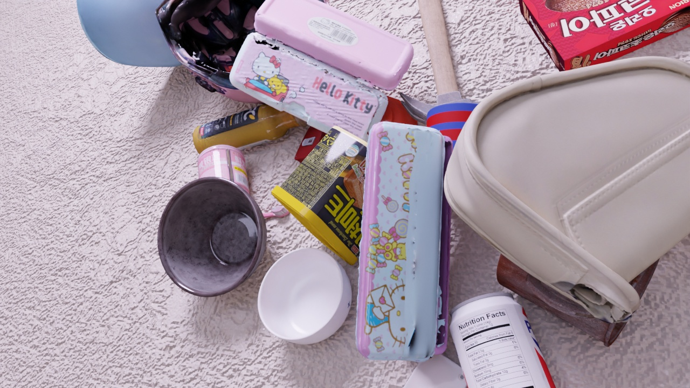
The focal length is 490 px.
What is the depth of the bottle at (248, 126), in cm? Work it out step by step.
Edge pixels: (197, 152), (298, 118)
Actual span ~ 15.5 cm
Apparent span = sqrt((298 - 197)**2 + (152 - 118)**2) = 107 px
Distance = focal length * actual span / apparent span = 490 * 15.5 / 107 = 71.0 cm
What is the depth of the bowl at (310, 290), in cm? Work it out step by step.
Edge pixels: (304, 248), (304, 344)
Actual span ~ 10.8 cm
Apparent span = 344 - 248 = 96 px
Distance = focal length * actual span / apparent span = 490 * 10.8 / 96 = 55.1 cm
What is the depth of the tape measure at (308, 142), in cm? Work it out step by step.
Edge pixels: (319, 130), (295, 159)
Actual span ~ 5.2 cm
Apparent span = sqrt((319 - 295)**2 + (159 - 130)**2) = 38 px
Distance = focal length * actual span / apparent span = 490 * 5.2 / 38 = 67.1 cm
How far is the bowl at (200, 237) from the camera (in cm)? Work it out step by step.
Edge pixels: (212, 176), (212, 296)
Actual span ~ 15.2 cm
Apparent span = 296 - 176 = 120 px
Distance = focal length * actual span / apparent span = 490 * 15.2 / 120 = 62.1 cm
